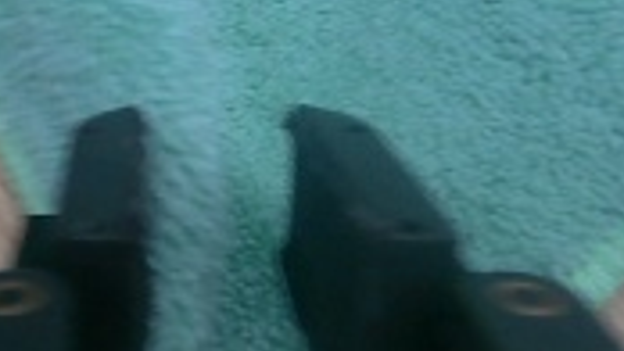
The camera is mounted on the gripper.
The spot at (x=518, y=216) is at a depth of 4.3 inches.
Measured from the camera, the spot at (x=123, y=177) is 3.3 inches away.
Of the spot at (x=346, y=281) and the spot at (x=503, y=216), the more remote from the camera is the spot at (x=503, y=216).
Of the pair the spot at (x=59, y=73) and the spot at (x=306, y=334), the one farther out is the spot at (x=59, y=73).
